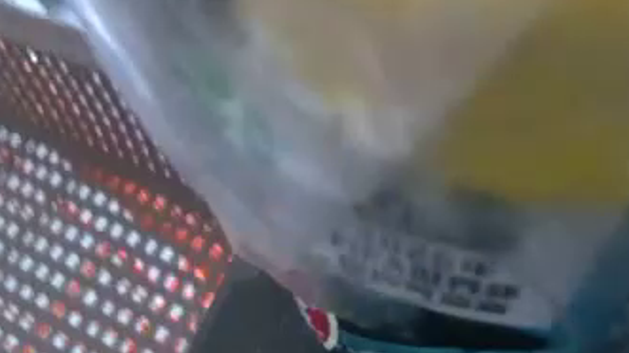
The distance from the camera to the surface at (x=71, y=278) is 0.32 m.
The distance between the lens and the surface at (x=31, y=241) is 0.33 m.
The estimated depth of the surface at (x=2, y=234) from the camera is 0.34 m.
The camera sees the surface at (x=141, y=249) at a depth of 0.32 m.
